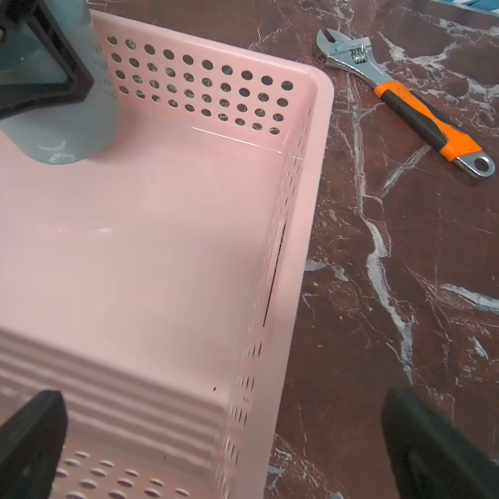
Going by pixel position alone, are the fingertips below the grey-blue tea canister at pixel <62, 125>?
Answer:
yes
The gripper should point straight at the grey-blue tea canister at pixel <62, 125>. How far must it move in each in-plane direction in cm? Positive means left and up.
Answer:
[+10.2, +4.0]
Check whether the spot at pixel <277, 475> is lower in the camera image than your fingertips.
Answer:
yes
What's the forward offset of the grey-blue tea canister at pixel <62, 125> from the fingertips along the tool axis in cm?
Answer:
14.8
